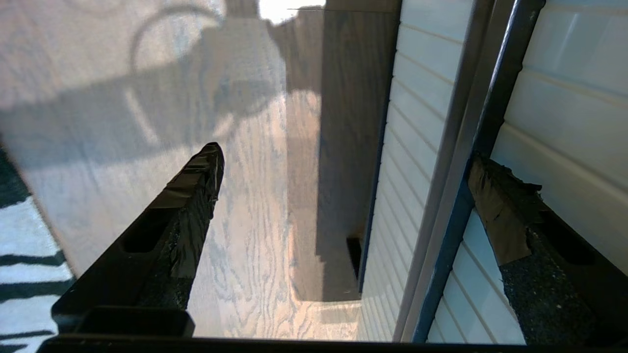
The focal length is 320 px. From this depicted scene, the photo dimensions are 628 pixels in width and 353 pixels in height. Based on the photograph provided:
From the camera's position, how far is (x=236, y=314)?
22.76 inches

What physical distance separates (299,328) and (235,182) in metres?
0.35

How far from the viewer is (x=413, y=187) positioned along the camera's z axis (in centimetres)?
22.1

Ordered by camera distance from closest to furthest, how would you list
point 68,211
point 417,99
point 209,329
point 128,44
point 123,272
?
point 123,272 < point 417,99 < point 128,44 < point 68,211 < point 209,329

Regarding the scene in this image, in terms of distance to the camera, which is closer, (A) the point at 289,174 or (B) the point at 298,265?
(A) the point at 289,174

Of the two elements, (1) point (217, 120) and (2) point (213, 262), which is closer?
(1) point (217, 120)

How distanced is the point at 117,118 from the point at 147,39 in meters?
0.10

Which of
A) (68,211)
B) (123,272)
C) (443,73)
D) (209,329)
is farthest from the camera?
(209,329)

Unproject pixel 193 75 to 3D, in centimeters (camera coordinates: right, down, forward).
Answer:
(-13.8, -11.6, 35.9)

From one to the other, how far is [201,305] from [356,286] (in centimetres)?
27.7

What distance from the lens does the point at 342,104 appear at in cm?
39.2

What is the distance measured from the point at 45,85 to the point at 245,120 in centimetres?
22.1

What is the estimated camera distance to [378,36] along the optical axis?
35.5 cm

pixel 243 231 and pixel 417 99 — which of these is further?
pixel 243 231

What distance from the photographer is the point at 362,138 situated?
1.371 feet

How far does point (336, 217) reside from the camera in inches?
19.02

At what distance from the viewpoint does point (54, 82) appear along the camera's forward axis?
350 mm

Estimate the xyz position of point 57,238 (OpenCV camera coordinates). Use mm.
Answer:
(-372, 88, 454)

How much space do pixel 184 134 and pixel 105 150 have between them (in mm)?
102

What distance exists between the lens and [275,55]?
35.6cm

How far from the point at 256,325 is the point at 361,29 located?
53.8 cm

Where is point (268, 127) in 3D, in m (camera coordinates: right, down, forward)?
(-0.058, -0.063, 0.399)

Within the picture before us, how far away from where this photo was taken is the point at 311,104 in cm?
38.8
